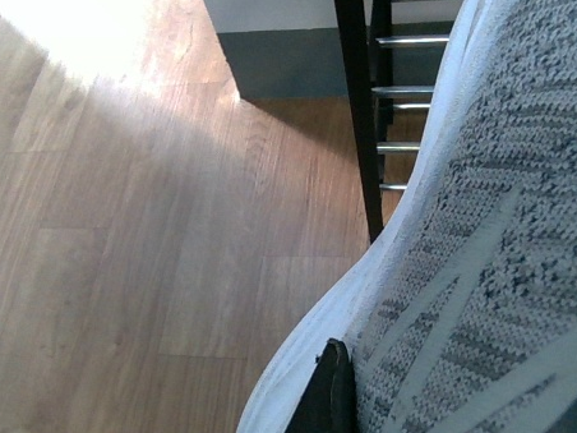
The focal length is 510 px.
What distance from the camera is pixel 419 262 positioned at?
83 millimetres

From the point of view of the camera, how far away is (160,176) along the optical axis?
2.362ft

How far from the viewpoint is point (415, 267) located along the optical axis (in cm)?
8.4

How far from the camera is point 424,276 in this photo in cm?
8.1

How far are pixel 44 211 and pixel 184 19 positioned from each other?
395 millimetres

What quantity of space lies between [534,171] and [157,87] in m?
0.799

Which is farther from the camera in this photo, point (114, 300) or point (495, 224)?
point (114, 300)

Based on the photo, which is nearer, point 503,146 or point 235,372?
point 503,146

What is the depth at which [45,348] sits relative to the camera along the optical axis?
0.622 meters

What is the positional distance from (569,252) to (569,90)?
26 mm

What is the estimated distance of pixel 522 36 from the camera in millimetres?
88

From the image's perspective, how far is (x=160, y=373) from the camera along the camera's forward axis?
57.7 cm

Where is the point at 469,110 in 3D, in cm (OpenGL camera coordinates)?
(3.3, 1.9, -9.2)

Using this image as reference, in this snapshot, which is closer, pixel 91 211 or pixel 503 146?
pixel 503 146

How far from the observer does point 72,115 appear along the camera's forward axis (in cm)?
81.8

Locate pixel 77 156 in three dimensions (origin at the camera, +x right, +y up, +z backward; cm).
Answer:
(-31.3, 8.8, -77.1)

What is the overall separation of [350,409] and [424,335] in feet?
0.050
